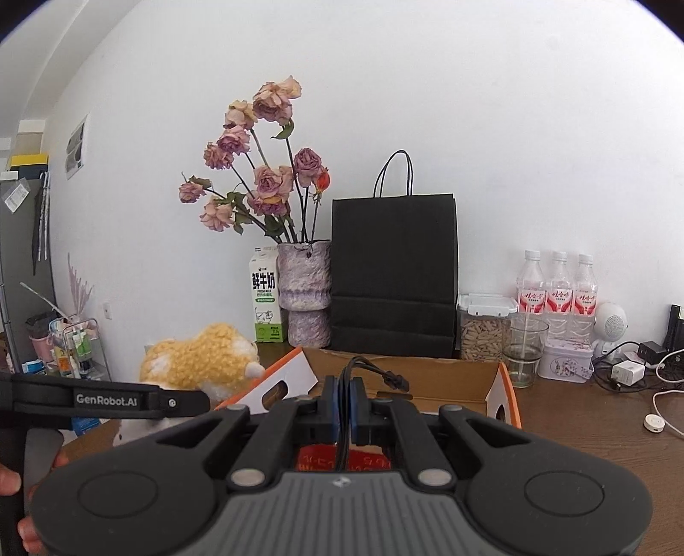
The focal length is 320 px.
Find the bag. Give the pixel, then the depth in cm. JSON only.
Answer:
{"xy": [393, 273], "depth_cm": 60.0}

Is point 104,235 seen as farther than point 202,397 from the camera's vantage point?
Yes

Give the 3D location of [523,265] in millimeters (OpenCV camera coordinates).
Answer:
(366, -87, 565)

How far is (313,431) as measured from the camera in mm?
90

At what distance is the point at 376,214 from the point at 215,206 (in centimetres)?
33.3

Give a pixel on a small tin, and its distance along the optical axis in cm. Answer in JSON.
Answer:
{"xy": [564, 362], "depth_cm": 47.3}

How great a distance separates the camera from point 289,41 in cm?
65.9

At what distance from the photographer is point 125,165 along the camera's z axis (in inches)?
41.17

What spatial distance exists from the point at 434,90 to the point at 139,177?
1.118 metres

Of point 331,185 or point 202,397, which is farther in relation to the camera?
point 331,185

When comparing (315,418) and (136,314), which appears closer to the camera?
(315,418)

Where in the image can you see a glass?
(524, 347)

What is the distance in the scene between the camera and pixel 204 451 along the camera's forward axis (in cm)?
6.2

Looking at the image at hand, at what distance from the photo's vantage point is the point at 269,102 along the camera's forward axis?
16.10 inches

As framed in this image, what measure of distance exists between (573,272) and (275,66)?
36.30 inches

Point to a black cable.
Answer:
(346, 391)

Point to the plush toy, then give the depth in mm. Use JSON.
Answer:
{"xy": [200, 359], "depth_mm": 204}

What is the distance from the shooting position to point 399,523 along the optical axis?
0.142ft

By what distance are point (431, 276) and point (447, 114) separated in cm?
37.2

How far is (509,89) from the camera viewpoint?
501 mm

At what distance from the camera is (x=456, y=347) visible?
608mm

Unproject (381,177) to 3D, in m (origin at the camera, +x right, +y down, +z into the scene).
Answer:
(0.086, -0.295, 0.669)

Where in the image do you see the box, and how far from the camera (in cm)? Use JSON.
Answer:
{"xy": [427, 380], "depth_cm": 47.0}
